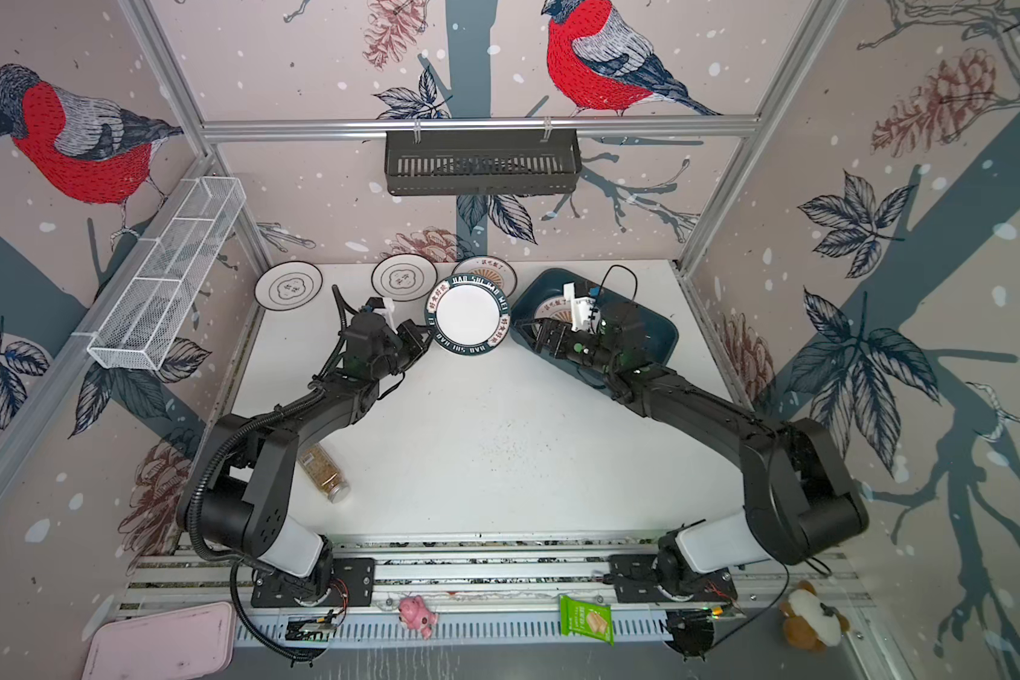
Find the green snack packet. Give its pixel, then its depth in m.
(589, 619), 0.696 m
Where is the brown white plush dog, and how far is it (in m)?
(810, 625), 0.680 m
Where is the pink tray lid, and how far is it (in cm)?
(192, 639), 67.9 cm
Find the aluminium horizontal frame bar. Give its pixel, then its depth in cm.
(211, 125), 93.8 cm
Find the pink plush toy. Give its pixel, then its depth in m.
(413, 612), 0.695 m
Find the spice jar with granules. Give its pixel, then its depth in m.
(327, 478), 0.817 m
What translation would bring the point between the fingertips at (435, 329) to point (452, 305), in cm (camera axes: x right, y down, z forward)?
3.4, -4.9, 2.8
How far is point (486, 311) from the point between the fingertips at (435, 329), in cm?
11.5
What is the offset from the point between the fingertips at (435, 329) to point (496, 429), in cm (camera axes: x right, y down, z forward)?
12.7, 21.3, 3.7
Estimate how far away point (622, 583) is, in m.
0.737
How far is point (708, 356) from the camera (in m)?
1.046
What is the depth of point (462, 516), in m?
0.815
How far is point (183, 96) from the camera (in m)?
0.871
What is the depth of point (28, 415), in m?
0.556
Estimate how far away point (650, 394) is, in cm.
62.3
